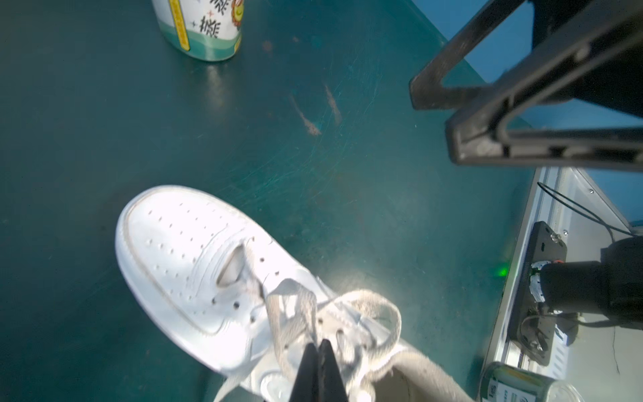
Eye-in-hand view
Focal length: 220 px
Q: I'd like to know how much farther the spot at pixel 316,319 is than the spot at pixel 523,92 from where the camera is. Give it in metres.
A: 0.065
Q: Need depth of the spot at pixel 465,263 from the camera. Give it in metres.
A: 0.301
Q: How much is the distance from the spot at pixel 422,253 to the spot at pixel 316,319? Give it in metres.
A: 0.198
